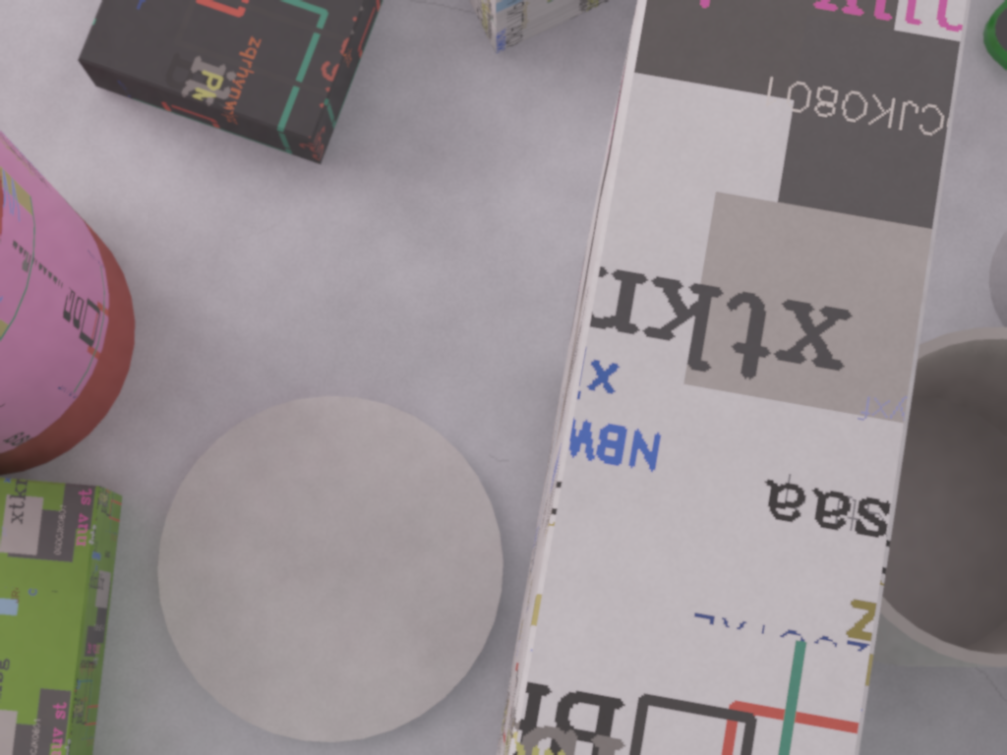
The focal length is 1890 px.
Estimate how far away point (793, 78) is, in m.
0.308
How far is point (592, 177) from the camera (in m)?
0.584
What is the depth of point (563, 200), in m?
0.583
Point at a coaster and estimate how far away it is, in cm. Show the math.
Location: (329, 568)
Edge pixels: (207, 691), (452, 446)
Size in the image = √((452 − 207)² + (691 − 446)²) = 346 px
Real size ≈ 10.2 cm
Depth = focal length × real size / size in the image = 1890 × 10.2 / 346 = 55.7 cm
